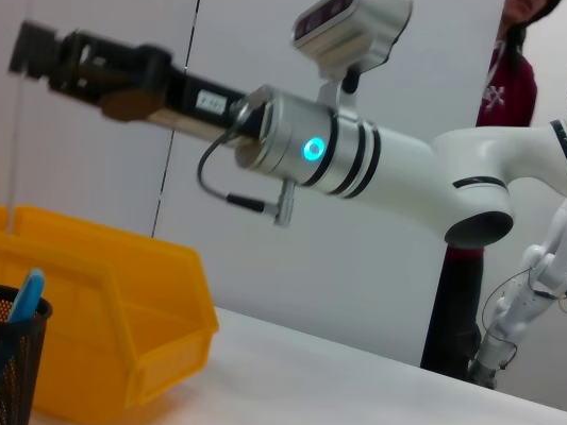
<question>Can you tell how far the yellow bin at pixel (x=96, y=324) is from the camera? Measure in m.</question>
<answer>About 0.432 m from the camera.</answer>
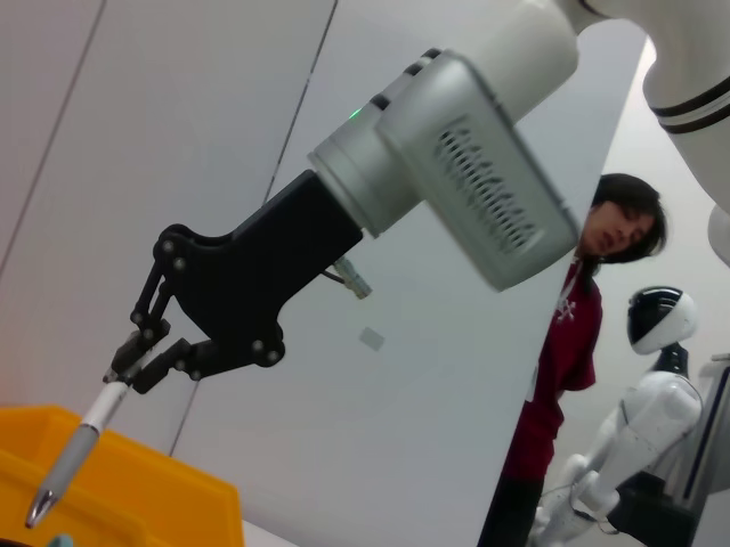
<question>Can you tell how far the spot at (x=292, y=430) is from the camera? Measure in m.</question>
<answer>About 0.848 m from the camera.</answer>
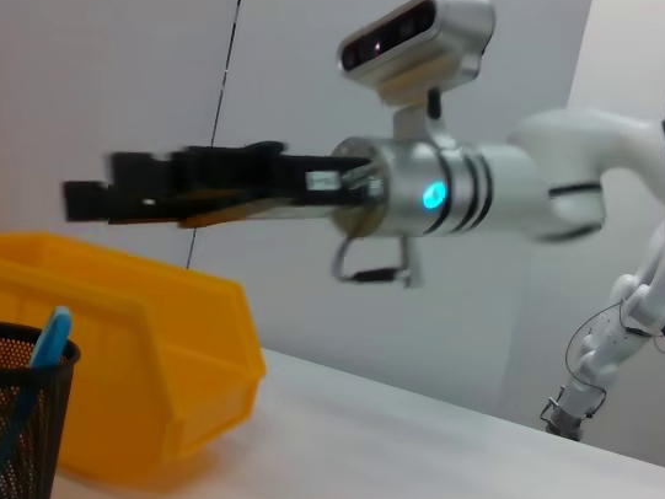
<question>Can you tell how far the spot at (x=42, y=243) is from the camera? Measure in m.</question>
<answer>About 0.589 m from the camera.</answer>
